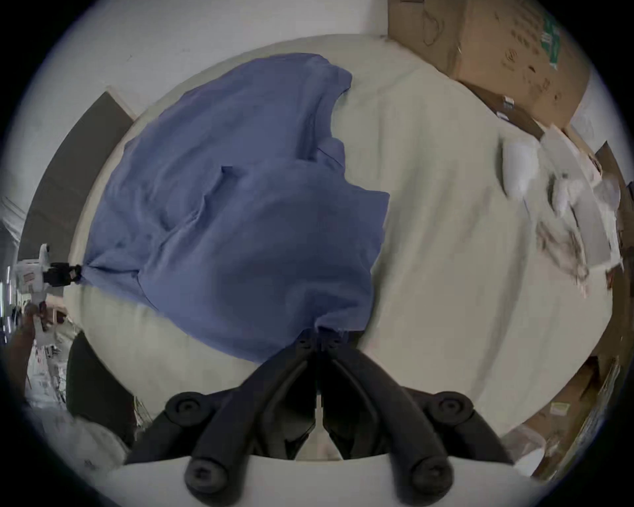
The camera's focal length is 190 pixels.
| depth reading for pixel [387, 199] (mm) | 133 |
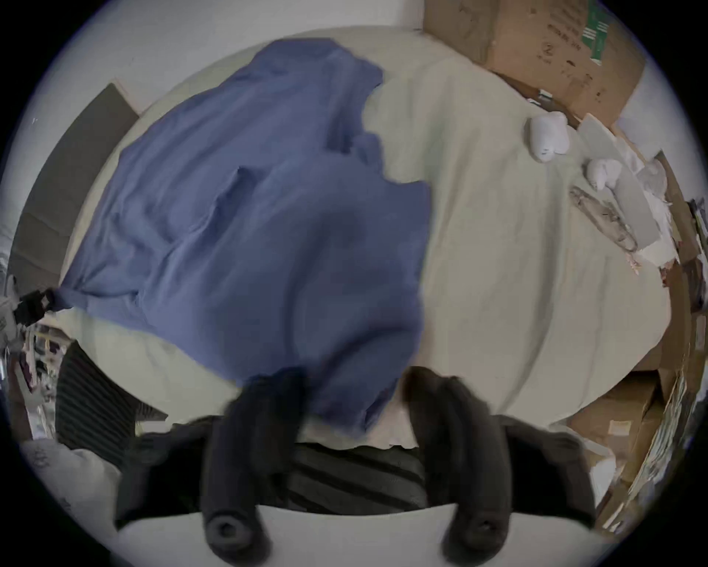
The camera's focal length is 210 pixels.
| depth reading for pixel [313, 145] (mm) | 151 |
